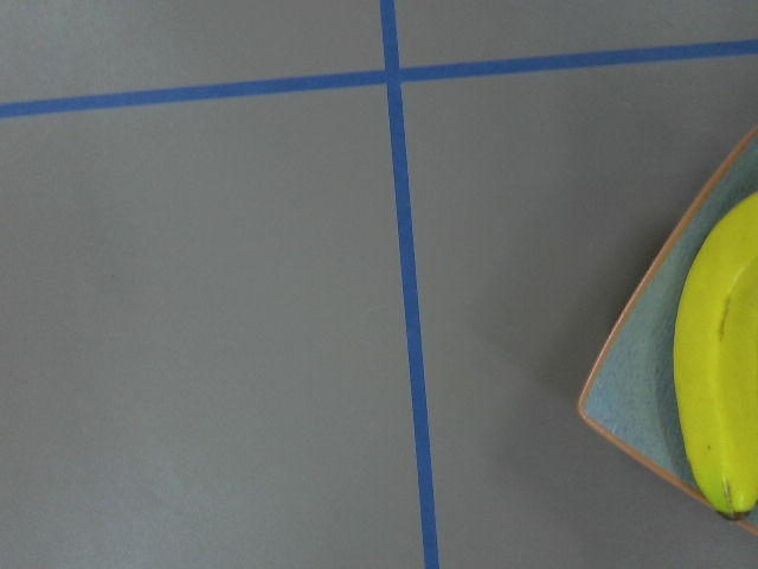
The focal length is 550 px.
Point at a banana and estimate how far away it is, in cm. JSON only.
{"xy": [717, 314], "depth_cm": 31.5}
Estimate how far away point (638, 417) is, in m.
0.329
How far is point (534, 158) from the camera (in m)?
0.385
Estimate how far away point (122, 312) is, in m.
0.396
